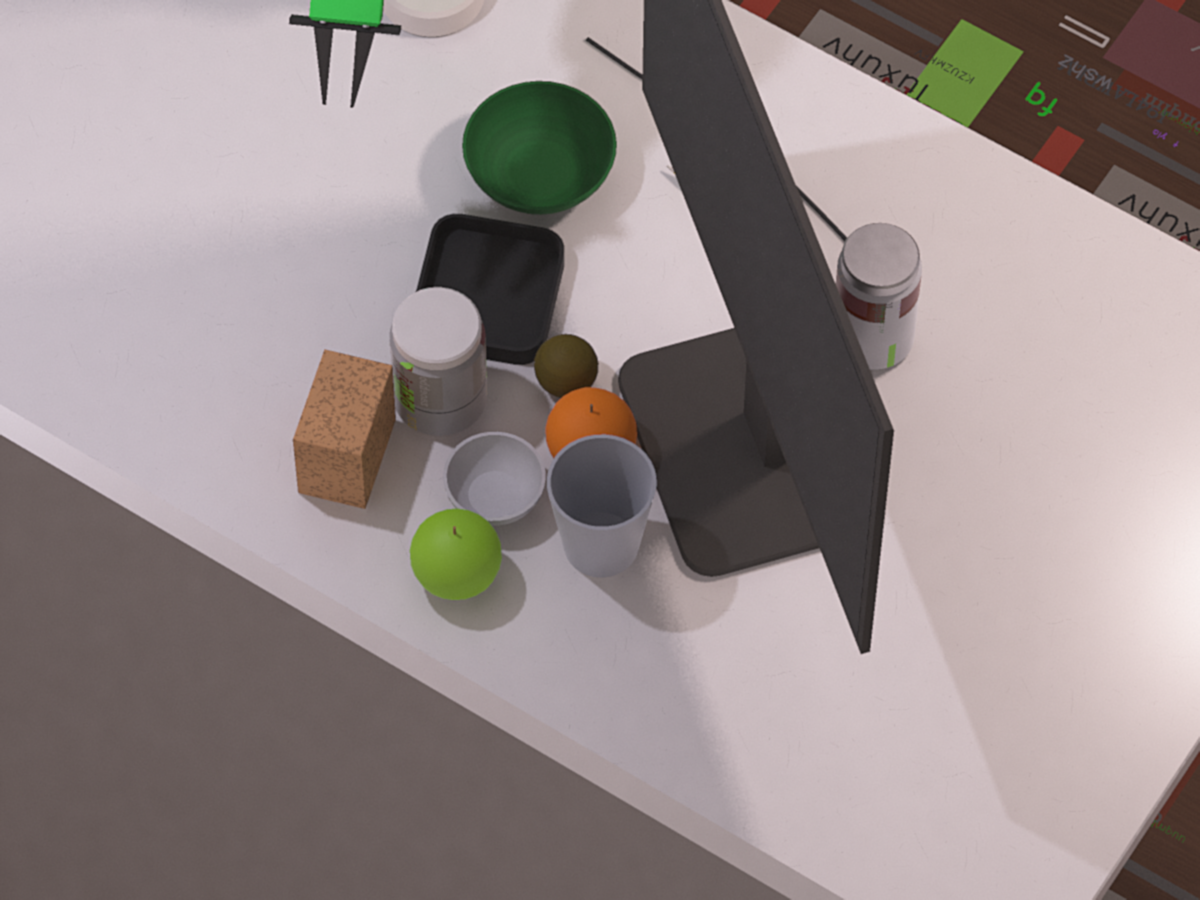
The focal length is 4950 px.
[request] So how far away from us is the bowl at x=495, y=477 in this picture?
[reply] 4.11 m, roughly.
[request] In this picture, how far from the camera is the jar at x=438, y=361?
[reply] Looks like 4.03 m.
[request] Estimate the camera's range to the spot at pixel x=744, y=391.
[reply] 4.14 m.
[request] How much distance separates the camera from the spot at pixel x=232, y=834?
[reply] 3.93 m or so.
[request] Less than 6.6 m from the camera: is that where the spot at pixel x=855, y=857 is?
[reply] Yes
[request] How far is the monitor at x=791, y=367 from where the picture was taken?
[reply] I'd say 3.84 m.
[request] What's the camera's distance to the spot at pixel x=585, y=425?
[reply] It's roughly 4.06 m from the lens.
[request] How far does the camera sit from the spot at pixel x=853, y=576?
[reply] It's about 3.82 m away.
